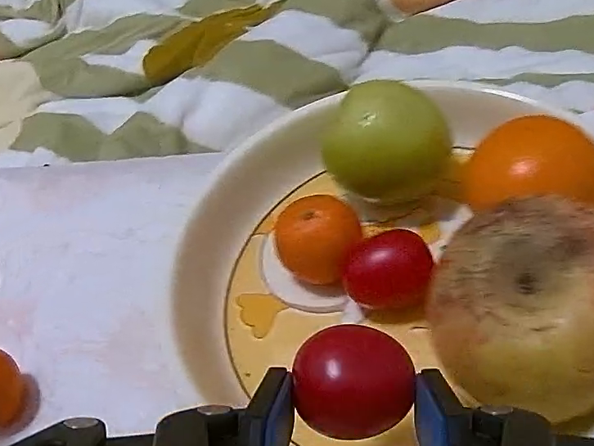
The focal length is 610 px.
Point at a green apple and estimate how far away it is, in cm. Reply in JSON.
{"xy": [387, 137], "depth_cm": 24.6}
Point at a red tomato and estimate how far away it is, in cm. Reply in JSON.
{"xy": [390, 268], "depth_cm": 22.2}
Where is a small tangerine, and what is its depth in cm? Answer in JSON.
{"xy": [314, 235], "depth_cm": 23.7}
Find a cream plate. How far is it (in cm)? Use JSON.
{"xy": [209, 218], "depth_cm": 25.7}
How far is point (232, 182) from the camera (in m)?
0.27
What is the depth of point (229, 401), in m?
0.21
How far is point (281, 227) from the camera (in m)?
0.24
